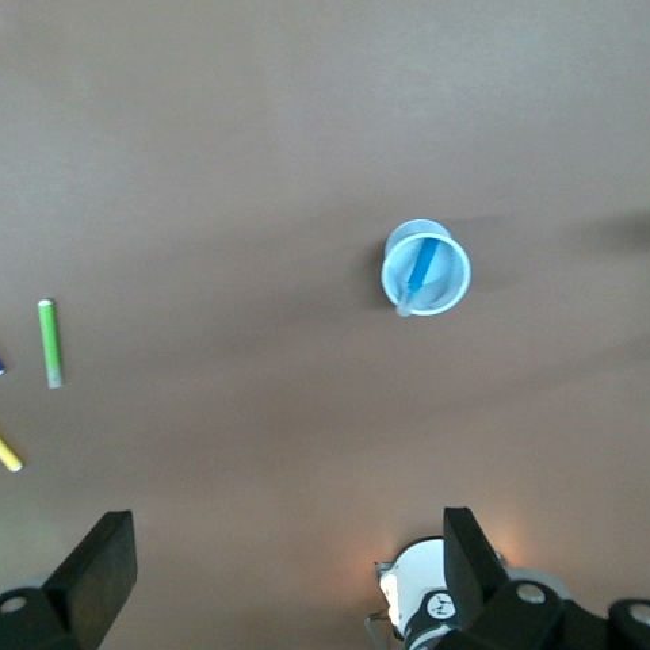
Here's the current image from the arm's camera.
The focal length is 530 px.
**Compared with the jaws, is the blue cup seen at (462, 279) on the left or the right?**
Pretty sure it's right.

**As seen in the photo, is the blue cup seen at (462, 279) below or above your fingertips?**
In the photo, the blue cup seen at (462, 279) is above the fingertips.

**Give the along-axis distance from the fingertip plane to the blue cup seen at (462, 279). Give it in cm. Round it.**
40 cm more.

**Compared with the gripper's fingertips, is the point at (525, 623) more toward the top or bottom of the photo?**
The point at (525, 623) is nearer the bottom of the photo than the gripper's fingertips.

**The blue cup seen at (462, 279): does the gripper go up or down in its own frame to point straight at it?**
The gripper should go up.

